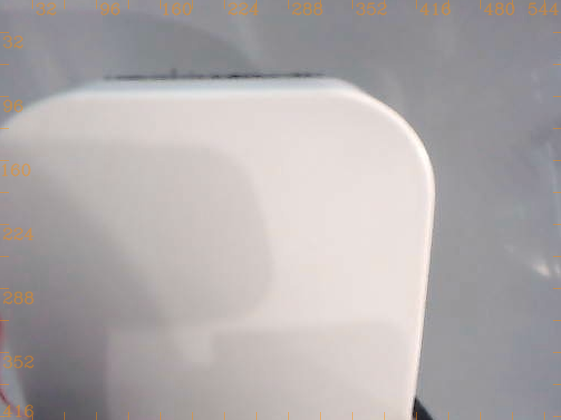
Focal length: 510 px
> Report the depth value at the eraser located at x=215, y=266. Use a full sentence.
From the viewpoint of this photo, the eraser located at x=215, y=266 is 79 millimetres away.
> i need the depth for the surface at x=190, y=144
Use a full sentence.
The distance between the lens and the surface at x=190, y=144 is 73 millimetres.
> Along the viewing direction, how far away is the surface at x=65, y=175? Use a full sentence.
The surface at x=65, y=175 appears at a camera distance of 73 millimetres.
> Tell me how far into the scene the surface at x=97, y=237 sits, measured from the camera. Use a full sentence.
Looking through the camera, the surface at x=97, y=237 is about 76 millimetres away.
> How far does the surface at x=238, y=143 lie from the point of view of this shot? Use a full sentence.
The camera depth at the surface at x=238, y=143 is 73 millimetres.
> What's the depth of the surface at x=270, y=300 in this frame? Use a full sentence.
Measured from the camera, the surface at x=270, y=300 is 81 millimetres away.
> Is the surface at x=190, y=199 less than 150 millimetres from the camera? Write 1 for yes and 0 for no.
1
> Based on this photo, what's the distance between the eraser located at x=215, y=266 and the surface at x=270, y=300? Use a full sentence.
Going straight from the eraser located at x=215, y=266 to the surface at x=270, y=300 covers 10 millimetres.
